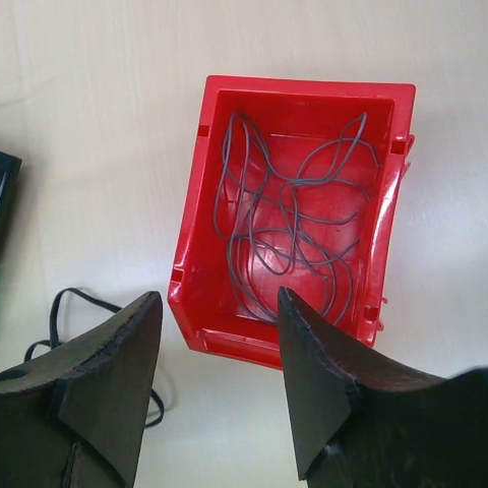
**Question:** how much do we shift the wrist sideways to center the fingers on the black strap at x=53, y=309
**Answer:** Left: 15 cm

**Question:** how far forward along the tool axis is the black strap at x=53, y=309 relative to the finger tips
**Answer:** 11 cm

